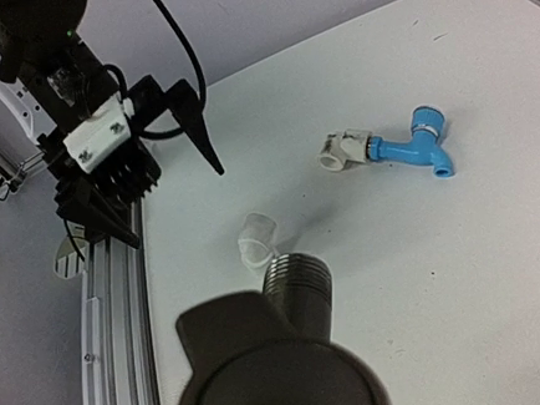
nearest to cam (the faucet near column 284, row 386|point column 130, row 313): the faucet near column 284, row 386
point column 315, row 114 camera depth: 586 mm
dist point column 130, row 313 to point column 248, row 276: 154 mm
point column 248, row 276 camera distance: 470 mm
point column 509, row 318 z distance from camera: 335 mm
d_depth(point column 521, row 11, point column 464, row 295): 195 mm
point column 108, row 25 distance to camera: 633 mm
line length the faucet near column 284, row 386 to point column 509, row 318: 360 mm
